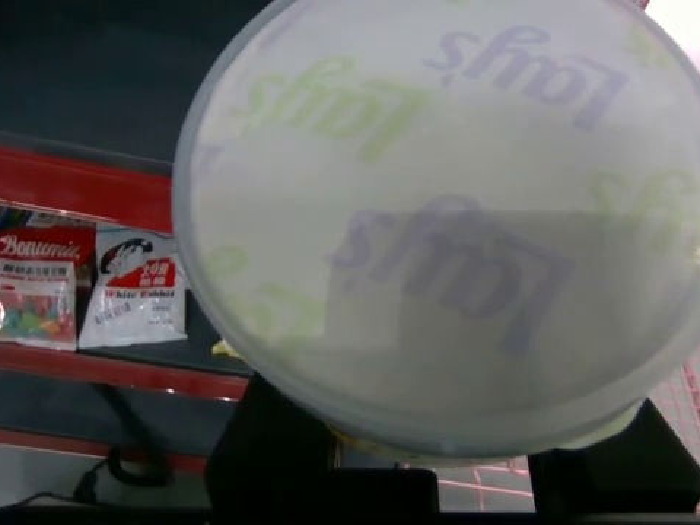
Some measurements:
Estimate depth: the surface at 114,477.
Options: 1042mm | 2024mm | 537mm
1042mm

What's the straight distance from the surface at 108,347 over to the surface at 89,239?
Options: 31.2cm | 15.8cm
15.8cm

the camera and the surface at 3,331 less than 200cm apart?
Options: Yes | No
Yes

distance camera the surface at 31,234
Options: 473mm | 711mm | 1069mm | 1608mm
711mm

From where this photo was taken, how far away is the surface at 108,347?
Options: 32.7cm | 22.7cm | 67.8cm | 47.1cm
67.8cm

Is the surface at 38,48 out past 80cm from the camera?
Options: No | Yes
No

